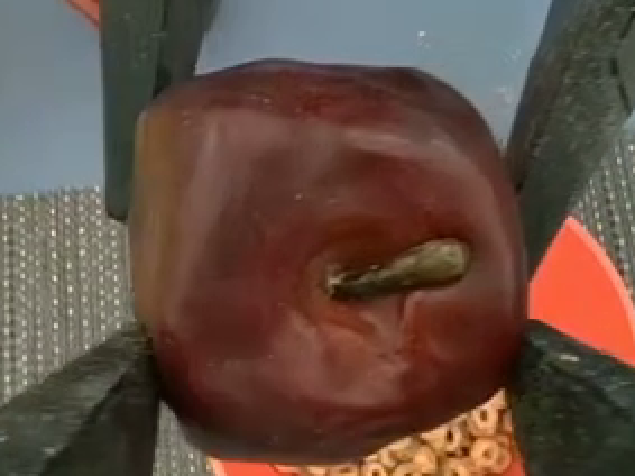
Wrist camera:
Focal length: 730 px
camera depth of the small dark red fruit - 9.1 cm
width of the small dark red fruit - 5.2 cm
